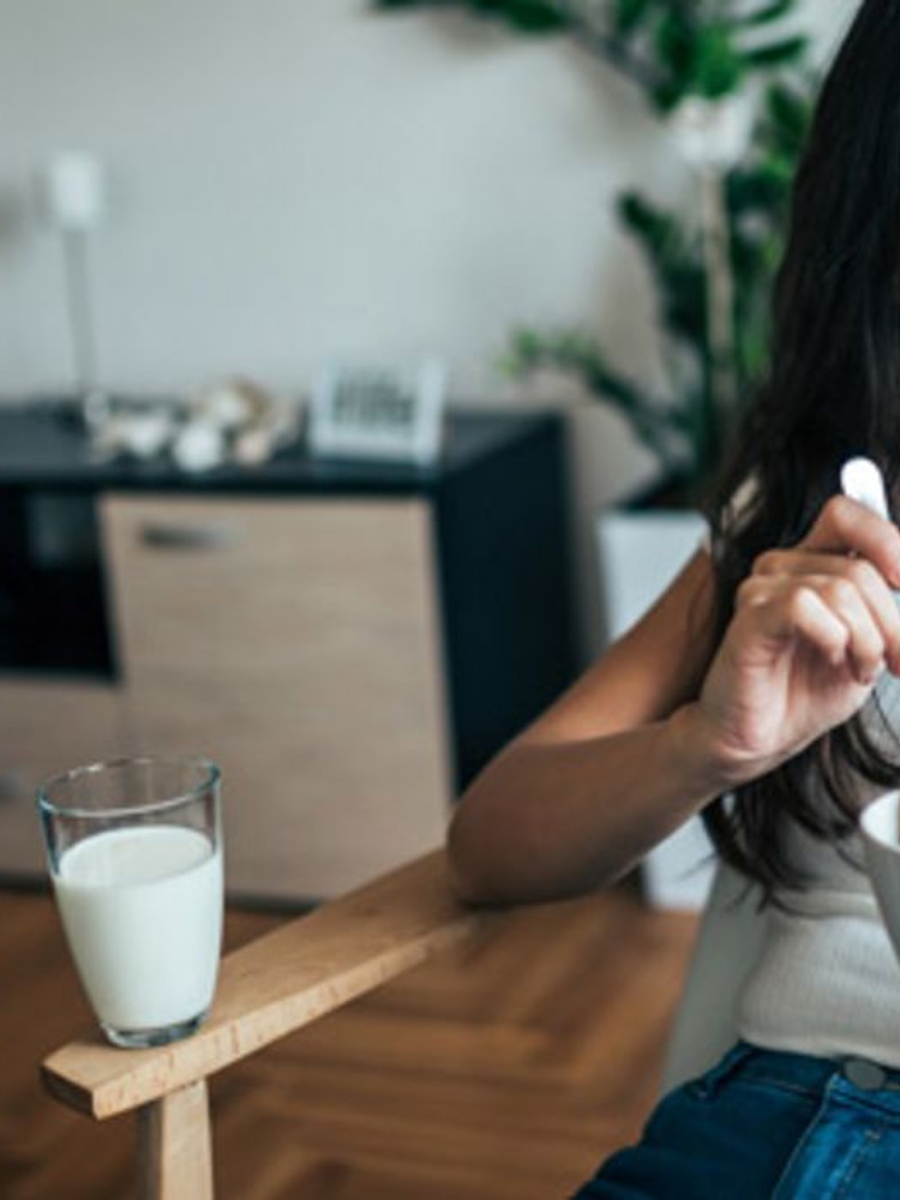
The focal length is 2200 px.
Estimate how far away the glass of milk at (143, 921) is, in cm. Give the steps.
Endpoints: (128, 757), (141, 1048)
Actual size ≈ 16.2 cm
Apparent size = √((141 − 128)² + (1048 − 757)²) = 291 px
Distance from the camera = focal length × actual size / apparent size = 2200 × 16.2 / 291 = 122.5 cm
